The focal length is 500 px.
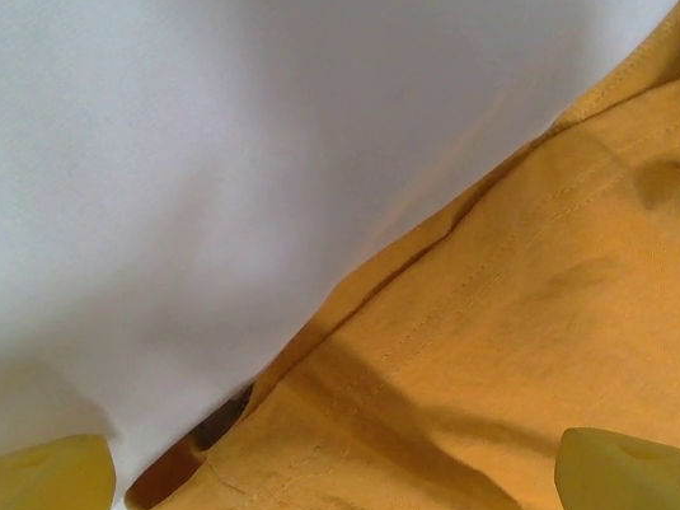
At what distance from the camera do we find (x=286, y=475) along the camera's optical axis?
0.113 meters

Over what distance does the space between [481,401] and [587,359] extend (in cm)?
3.3

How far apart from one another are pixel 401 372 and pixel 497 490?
0.171 ft

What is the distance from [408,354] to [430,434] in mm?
25

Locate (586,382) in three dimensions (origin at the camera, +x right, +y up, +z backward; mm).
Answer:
(68, -35, -136)

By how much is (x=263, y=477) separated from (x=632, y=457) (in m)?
0.075

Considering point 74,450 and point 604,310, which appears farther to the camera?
point 604,310

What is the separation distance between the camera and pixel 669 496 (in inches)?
2.59

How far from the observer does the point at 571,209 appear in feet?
0.413

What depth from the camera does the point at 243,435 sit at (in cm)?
10.9

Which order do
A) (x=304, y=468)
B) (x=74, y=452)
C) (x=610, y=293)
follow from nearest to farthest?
(x=74, y=452)
(x=304, y=468)
(x=610, y=293)

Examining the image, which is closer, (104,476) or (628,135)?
(104,476)

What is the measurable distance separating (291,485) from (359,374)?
0.030 metres

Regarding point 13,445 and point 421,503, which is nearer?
point 13,445

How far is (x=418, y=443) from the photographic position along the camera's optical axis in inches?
5.00

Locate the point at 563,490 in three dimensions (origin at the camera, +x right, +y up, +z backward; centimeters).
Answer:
(4.2, -4.4, -9.3)

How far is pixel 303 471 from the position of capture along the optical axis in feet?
0.373

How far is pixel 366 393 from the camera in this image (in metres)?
0.119

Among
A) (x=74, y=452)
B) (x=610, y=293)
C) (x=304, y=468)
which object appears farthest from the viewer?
(x=610, y=293)

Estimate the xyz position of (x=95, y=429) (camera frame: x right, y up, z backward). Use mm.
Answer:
(-51, -37, -100)

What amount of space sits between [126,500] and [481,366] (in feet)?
0.300

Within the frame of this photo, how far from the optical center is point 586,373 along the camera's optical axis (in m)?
0.136

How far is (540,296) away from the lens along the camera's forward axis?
13.2 centimetres
